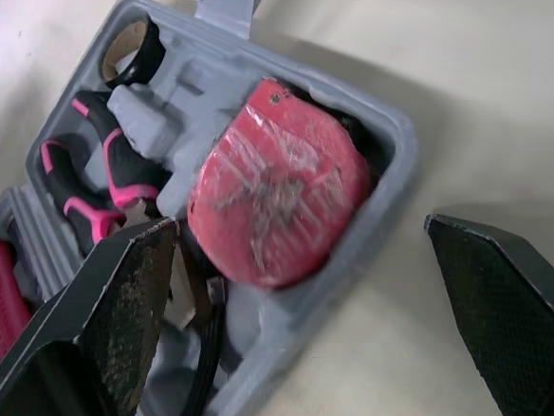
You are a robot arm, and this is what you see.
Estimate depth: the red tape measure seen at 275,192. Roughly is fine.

The red tape measure seen at 275,192 sits about 10cm away.

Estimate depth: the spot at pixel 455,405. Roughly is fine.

The spot at pixel 455,405 sits about 8cm away.

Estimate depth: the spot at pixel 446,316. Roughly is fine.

The spot at pixel 446,316 sits about 9cm away.

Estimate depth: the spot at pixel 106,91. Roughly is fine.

The spot at pixel 106,91 sits about 19cm away.

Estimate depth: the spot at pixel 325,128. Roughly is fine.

The spot at pixel 325,128 sits about 10cm away.

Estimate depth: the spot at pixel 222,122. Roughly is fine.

The spot at pixel 222,122 sits about 13cm away.

